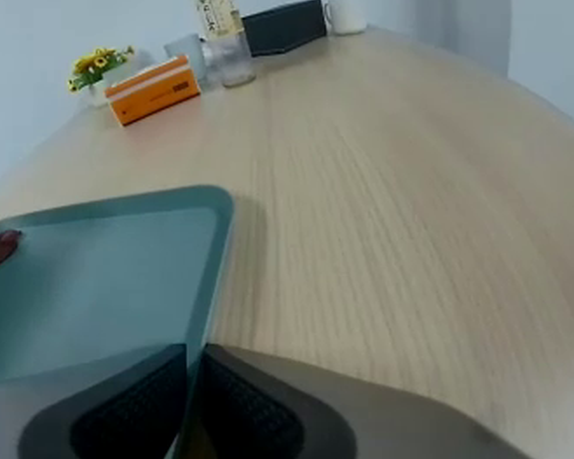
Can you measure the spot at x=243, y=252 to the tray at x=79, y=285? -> 111 millimetres
